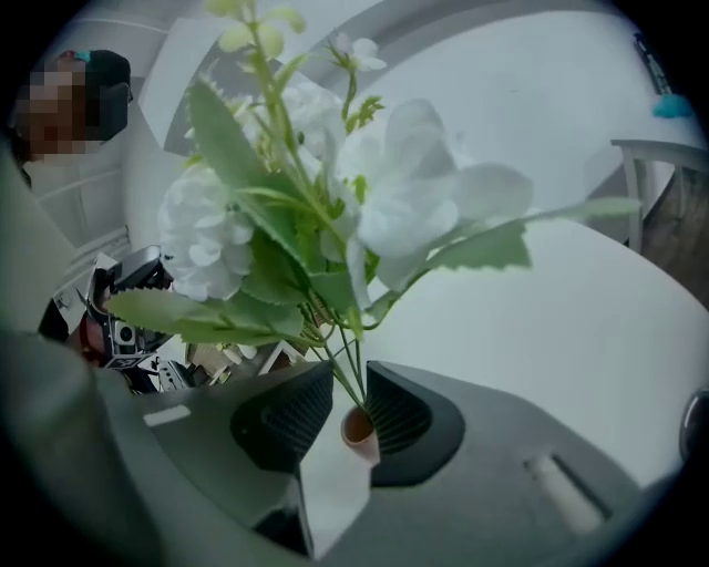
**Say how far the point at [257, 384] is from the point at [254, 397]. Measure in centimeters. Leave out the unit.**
1.5

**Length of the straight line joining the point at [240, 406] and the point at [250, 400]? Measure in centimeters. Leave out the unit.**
0.6

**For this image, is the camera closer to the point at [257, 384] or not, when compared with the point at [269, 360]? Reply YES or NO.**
YES

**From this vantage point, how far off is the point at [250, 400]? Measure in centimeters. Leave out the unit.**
5.0

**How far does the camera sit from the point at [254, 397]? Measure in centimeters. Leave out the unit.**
5.3

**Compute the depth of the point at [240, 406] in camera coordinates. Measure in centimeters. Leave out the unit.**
4.4

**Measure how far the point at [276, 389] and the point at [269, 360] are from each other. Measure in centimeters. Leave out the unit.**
116.1

